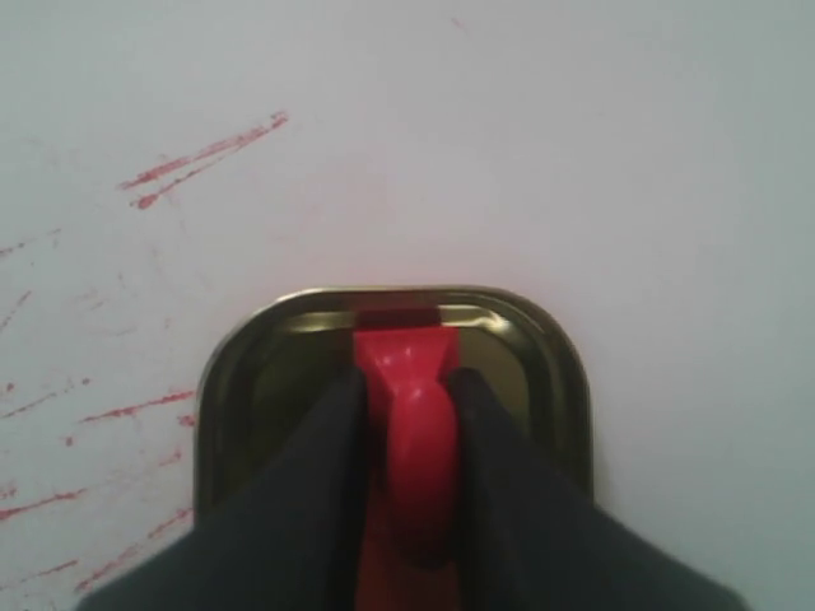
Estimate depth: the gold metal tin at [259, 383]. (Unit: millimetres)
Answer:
137
